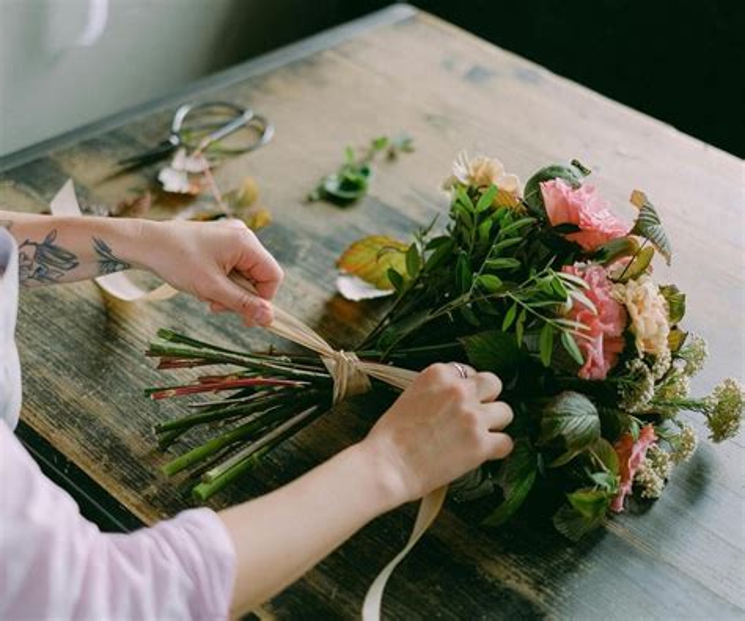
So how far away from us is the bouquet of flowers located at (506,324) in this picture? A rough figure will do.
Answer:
993 mm
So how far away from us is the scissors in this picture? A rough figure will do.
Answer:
1375 mm
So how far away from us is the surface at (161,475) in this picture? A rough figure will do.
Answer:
1028 mm
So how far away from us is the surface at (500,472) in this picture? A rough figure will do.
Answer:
999 mm
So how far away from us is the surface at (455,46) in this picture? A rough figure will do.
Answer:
1549 mm
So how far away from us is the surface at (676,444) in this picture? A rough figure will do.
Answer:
1053 mm
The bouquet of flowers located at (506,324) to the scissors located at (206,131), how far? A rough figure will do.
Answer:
491 mm
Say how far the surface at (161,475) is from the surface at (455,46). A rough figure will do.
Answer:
699 mm
